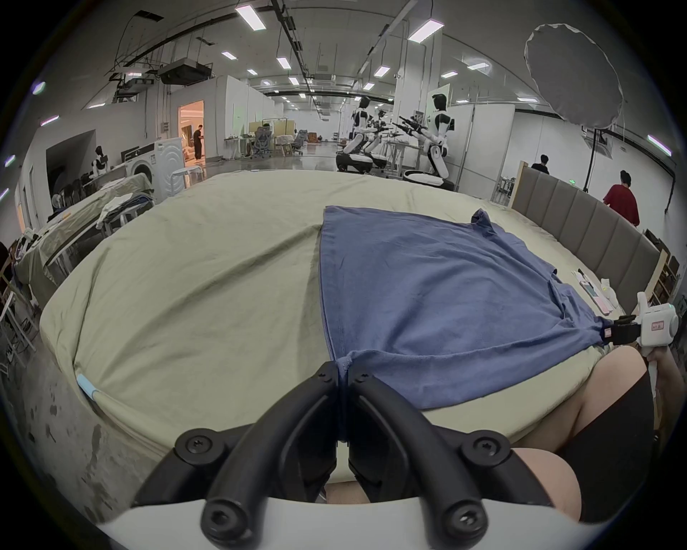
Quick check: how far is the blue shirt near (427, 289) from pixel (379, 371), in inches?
6.0 in
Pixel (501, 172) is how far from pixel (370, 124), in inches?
103.6 in
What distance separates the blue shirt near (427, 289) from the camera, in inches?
10.3 in
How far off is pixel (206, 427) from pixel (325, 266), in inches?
9.3 in
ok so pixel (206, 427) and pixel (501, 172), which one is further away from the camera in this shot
Pixel (501, 172)
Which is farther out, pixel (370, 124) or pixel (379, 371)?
Pixel (370, 124)
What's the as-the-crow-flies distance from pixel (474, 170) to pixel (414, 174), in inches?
48.4 in
